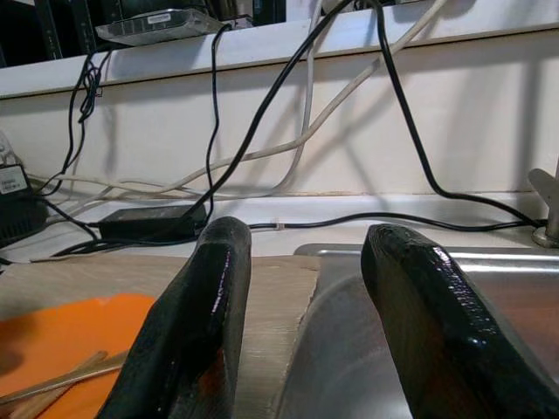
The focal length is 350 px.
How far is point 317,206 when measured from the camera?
44.5cm

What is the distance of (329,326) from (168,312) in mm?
256

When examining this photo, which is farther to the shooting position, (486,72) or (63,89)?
(63,89)

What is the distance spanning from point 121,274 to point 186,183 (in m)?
0.15

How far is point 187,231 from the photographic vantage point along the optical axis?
437mm

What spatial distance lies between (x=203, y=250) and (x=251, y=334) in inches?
7.16

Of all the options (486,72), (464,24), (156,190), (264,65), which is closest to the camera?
(464,24)

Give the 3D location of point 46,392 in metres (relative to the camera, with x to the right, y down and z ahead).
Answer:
(-0.141, 0.114, 0.208)

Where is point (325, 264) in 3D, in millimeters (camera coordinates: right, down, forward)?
(44, 59, 343)

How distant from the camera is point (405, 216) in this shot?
0.41 metres

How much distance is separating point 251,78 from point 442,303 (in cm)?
40.6

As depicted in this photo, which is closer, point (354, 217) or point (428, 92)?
point (428, 92)

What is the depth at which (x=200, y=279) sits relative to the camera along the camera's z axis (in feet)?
0.22

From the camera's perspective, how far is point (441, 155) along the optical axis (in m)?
0.40

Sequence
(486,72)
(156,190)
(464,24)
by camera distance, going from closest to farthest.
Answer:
(464,24) → (486,72) → (156,190)

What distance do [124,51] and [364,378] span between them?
1.521 feet

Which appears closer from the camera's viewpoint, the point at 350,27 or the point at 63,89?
the point at 350,27

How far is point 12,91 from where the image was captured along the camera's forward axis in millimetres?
497

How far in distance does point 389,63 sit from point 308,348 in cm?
24.1

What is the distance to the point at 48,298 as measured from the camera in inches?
12.47

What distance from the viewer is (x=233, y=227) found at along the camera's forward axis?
92 millimetres

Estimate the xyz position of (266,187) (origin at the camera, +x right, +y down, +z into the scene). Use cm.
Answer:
(-1.8, -2.2, 46.5)

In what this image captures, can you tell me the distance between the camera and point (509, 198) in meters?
0.39
